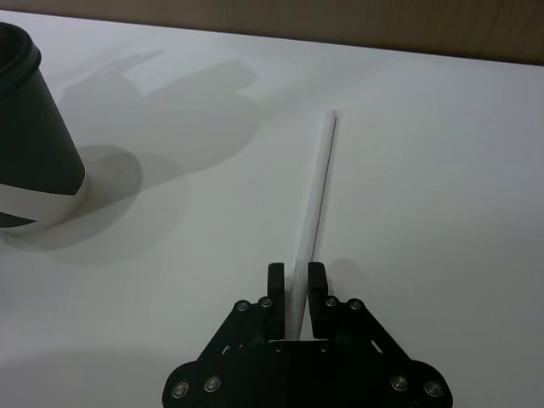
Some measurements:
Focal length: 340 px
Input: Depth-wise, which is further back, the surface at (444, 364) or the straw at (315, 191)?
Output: The straw at (315, 191)
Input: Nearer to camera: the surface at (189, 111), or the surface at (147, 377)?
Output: The surface at (147, 377)
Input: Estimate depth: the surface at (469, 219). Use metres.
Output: 0.206 m
